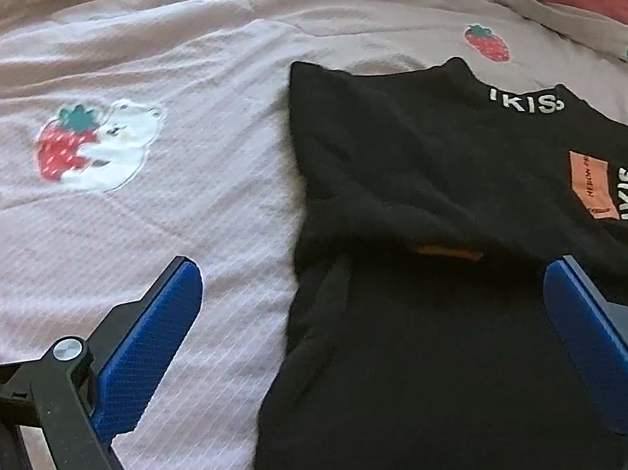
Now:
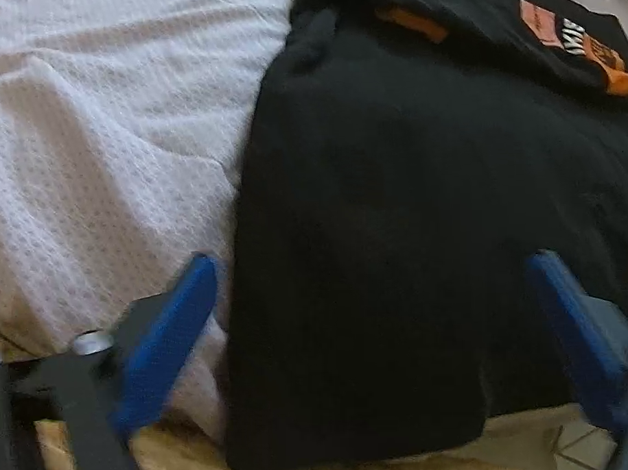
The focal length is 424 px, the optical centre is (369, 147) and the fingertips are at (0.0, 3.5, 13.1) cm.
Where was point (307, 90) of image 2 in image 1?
[312, 435]
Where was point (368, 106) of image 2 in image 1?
[387, 439]
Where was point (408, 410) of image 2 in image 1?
out of view
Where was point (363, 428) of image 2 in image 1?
out of view
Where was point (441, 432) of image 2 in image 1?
out of view
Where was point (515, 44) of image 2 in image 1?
[564, 240]
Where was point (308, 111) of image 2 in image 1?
out of view
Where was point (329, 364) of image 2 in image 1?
out of view
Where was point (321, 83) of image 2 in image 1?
[328, 415]
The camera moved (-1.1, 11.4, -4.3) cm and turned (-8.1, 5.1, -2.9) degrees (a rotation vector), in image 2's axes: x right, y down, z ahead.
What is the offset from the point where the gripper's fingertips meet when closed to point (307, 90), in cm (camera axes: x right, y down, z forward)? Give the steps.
Match in image 1: (312, 435)
Lens distortion: too large to triangulate
Estimated depth ≈ 18.6 cm
Right of the camera = (x - centre x) × depth / focal length = (307 - 369) × 18.6 / 424 = -2.7 cm
Down from the camera = (y - centre y) × depth / focal length = (90 - 147) × 18.6 / 424 = -2.5 cm
From the fingertips = (right, down, depth) - fingertips = (-2.7, -2.5, 18.6) - (0.0, 3.5, 13.1) = (-2.7, -6.0, 5.5) cm
Between the fingers? no
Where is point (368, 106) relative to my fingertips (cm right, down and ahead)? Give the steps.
Match in image 1: (387, 439)
Lens distortion: too large to triangulate
Estimated depth ≈ 19.7 cm
Right of the camera = (x - centre x) × depth / focal length = (368 - 369) × 19.7 / 424 = 0.0 cm
Down from the camera = (y - centre y) × depth / focal length = (106 - 147) × 19.7 / 424 = -1.9 cm
From the fingertips = (right, down, depth) - fingertips = (0.0, -1.9, 19.7) - (0.0, 3.5, 13.1) = (0.0, -5.4, 6.6) cm
Between the fingers? no
